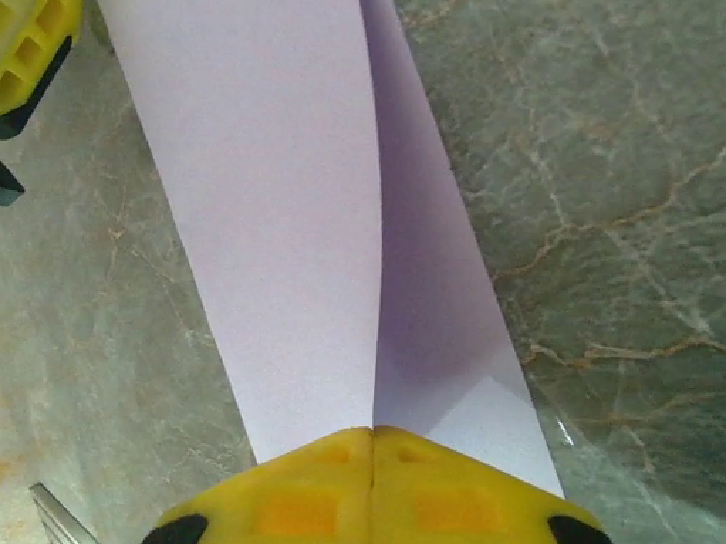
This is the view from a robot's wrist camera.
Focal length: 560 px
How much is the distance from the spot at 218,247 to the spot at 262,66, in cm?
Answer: Roughly 5.7 centimetres.
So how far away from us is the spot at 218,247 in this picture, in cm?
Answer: 15.6 centimetres.
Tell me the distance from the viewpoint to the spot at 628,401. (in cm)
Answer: Around 8.4 centimetres.
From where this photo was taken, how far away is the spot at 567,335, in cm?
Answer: 8.8 centimetres.
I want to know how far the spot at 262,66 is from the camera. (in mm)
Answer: I'd say 117 millimetres.
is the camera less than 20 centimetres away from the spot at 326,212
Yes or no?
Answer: yes
